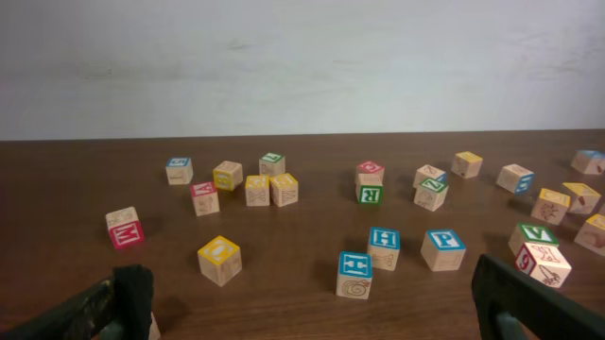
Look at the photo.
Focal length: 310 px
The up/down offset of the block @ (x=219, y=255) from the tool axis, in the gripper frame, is 13.2 cm down.
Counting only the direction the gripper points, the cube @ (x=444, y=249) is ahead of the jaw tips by 17.2 cm.
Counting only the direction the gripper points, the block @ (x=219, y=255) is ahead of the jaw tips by 15.9 cm.
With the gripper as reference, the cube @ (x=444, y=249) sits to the right.
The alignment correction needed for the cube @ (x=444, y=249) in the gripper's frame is 14.4 cm right and 13.6 cm down.
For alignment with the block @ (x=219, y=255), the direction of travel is left.
